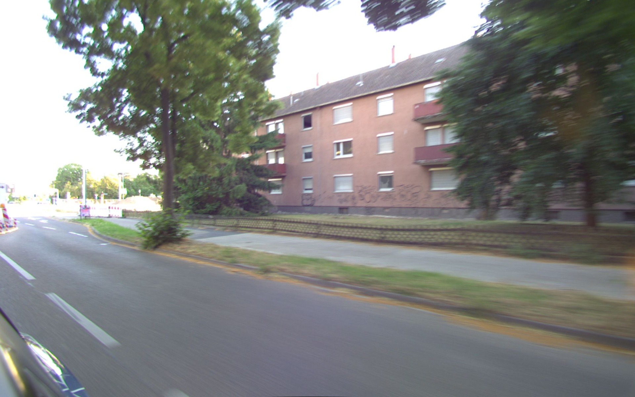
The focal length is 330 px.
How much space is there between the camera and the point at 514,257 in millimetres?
7463

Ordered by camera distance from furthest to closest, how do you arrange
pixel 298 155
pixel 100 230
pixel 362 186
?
pixel 298 155 > pixel 362 186 > pixel 100 230

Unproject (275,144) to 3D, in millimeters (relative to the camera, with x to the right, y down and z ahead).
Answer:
(-3151, -4405, 28068)

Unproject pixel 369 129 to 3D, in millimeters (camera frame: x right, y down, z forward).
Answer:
(4309, -4991, 25118)

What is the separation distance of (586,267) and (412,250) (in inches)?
140

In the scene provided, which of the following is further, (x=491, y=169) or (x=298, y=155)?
(x=298, y=155)

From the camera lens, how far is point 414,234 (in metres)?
11.2

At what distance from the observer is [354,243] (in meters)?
10.3

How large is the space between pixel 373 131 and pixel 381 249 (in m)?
17.1

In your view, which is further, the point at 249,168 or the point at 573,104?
the point at 249,168

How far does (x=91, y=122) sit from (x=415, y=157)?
17700 mm

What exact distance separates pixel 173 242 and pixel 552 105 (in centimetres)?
1209

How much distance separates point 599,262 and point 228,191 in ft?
70.9

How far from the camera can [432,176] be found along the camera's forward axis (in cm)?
2202

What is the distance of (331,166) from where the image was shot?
27464 millimetres

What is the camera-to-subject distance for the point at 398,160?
23.5m

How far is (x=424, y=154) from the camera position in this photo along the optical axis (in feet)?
69.4

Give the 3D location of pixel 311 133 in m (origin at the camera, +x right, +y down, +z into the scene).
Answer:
(-0.10, -5.48, 28.97)

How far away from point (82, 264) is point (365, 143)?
67.5ft

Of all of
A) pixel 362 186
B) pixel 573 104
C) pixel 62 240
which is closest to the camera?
pixel 573 104

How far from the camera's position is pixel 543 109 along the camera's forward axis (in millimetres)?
9412

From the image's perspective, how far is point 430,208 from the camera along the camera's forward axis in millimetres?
22106

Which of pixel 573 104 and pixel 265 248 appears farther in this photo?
pixel 573 104
